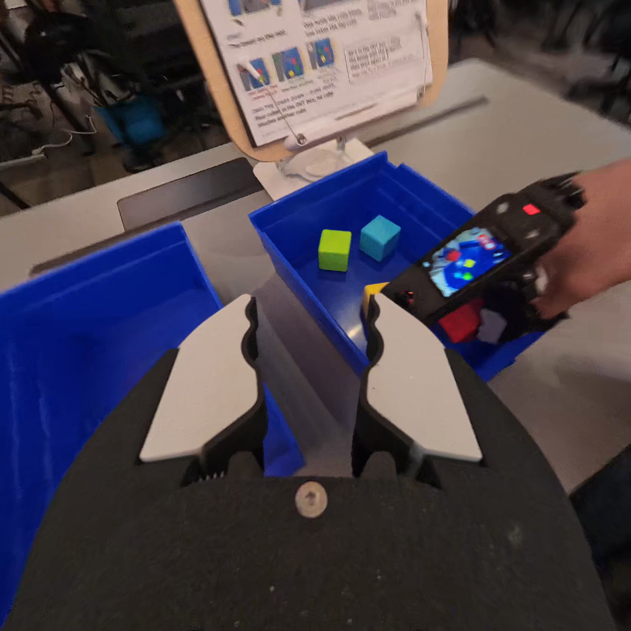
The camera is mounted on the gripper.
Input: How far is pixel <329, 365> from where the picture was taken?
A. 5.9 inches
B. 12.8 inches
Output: B. 12.8 inches
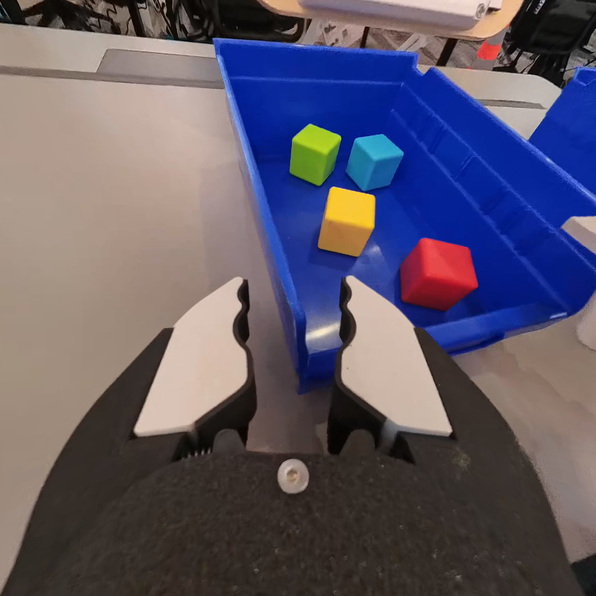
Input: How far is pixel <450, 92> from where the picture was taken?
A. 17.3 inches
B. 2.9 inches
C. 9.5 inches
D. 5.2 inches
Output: C. 9.5 inches
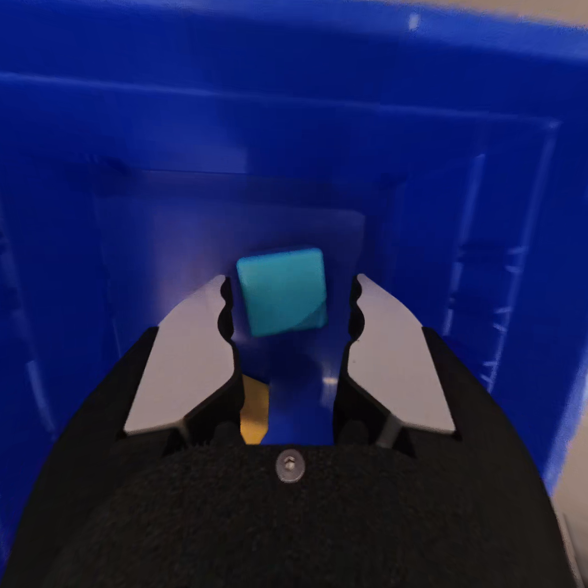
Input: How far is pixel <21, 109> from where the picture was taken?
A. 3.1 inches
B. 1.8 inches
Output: A. 3.1 inches
